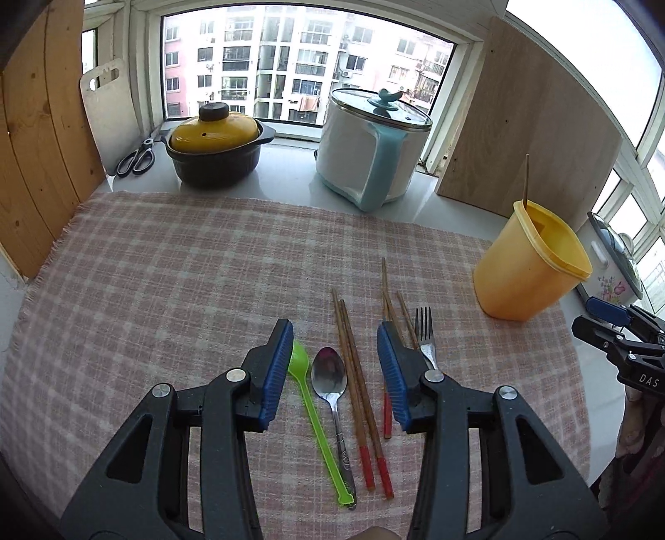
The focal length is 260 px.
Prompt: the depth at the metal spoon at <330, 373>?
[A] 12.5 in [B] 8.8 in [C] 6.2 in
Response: B

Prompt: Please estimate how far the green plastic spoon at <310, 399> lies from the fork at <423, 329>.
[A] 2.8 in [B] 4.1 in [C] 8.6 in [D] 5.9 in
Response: D

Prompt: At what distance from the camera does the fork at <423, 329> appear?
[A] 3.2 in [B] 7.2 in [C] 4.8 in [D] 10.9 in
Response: D

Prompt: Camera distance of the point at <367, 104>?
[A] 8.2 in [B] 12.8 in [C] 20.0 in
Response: B

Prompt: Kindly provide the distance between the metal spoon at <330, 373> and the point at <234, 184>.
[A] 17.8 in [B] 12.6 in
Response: B

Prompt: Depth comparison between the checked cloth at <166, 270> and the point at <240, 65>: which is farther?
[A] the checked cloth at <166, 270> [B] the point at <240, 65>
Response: B

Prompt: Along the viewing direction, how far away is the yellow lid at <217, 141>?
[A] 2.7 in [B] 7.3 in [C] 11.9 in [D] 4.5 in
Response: C

